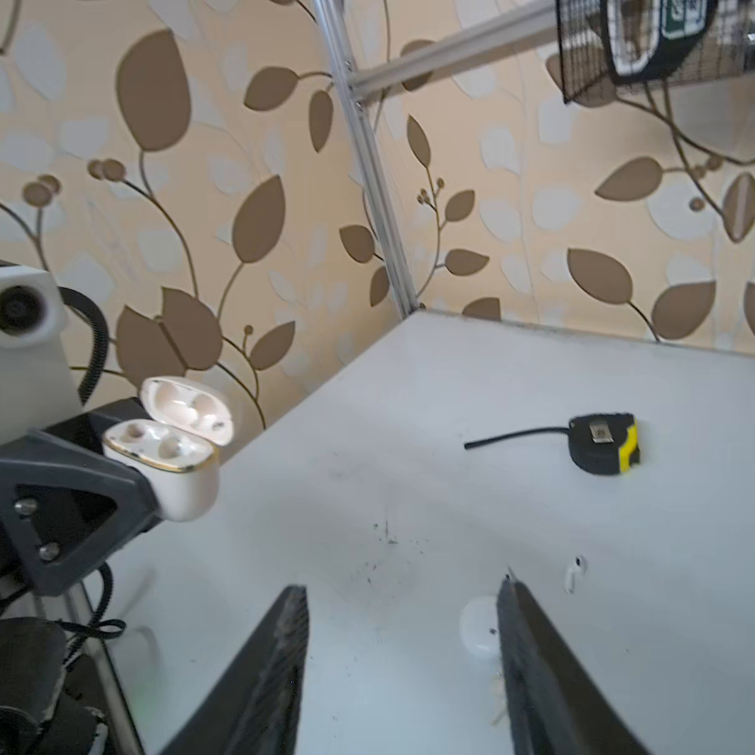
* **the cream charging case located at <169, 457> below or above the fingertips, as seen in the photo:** above
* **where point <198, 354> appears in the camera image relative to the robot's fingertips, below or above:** above
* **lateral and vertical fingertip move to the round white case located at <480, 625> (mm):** right: 66 and down: 253
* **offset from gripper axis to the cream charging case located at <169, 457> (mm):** left: 93 and down: 20
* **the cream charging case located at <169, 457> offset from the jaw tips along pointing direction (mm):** 76
